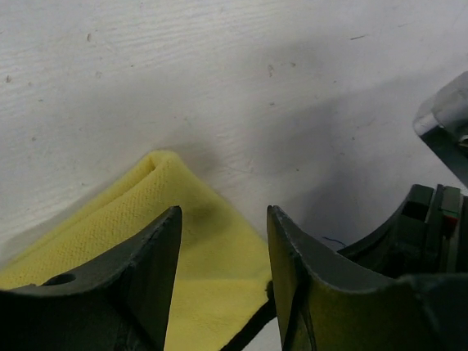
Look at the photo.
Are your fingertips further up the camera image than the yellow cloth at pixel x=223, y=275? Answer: Yes.
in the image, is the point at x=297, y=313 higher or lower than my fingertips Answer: The point at x=297, y=313 is lower in the image.
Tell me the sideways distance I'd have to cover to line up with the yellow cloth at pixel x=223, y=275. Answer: The sideways correction needed to align the end effector with the yellow cloth is 0.004 m to the left.
